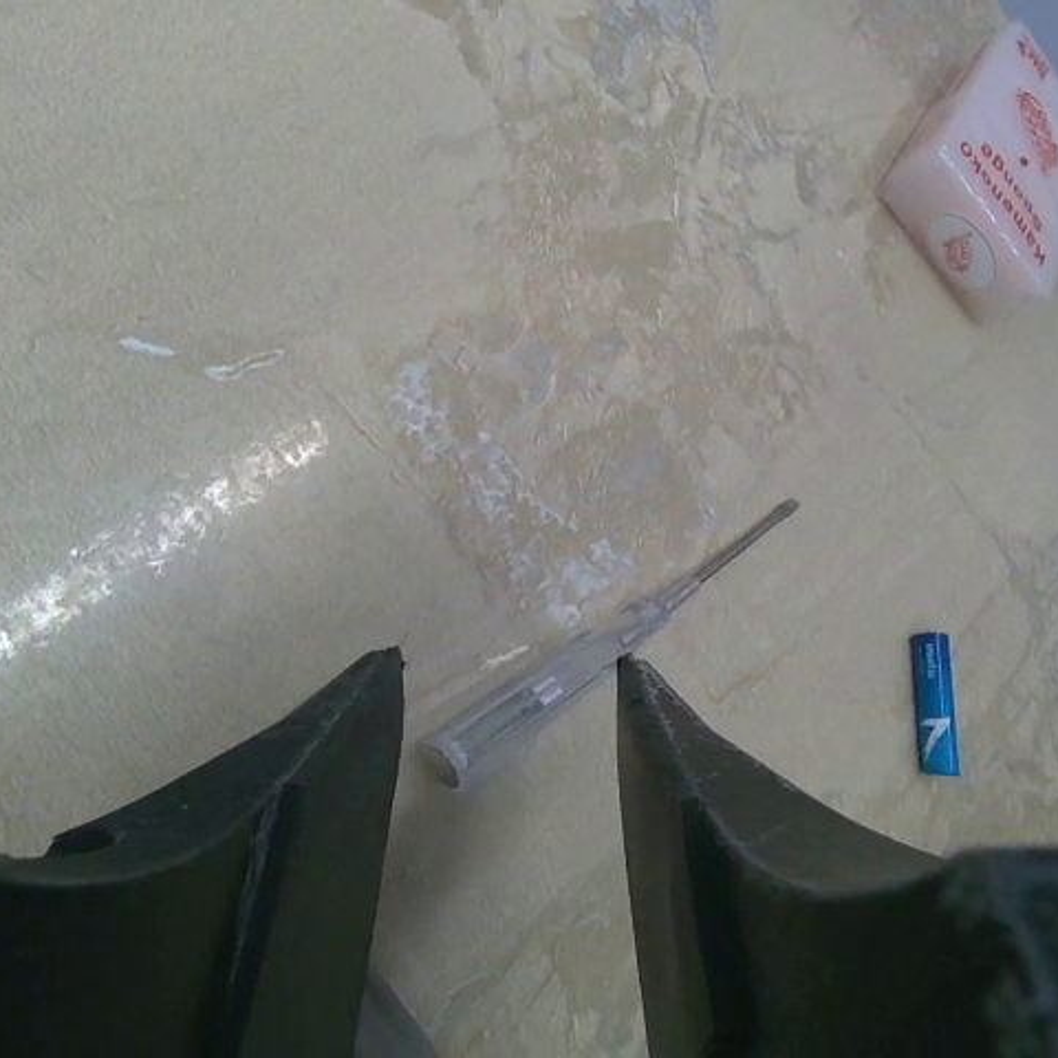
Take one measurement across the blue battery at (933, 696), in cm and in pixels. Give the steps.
Real span ≈ 4.2 cm
Edge pixels: (929, 632), (940, 773)
Apparent span = √((940 − 929)² + (773 − 632)²) = 141 px
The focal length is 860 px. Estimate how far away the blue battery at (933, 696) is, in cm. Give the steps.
Distance from the camera = focal length × real span ÷ apparent span = 860 × 4.2 ÷ 141 = 25.6 cm
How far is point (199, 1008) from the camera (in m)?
0.06
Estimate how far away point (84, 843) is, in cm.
7.1
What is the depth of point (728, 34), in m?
0.29
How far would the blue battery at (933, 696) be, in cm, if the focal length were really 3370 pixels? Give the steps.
Distance from the camera = focal length × real span ÷ apparent span = 3370 × 4.2 ÷ 141 = 100.4 cm
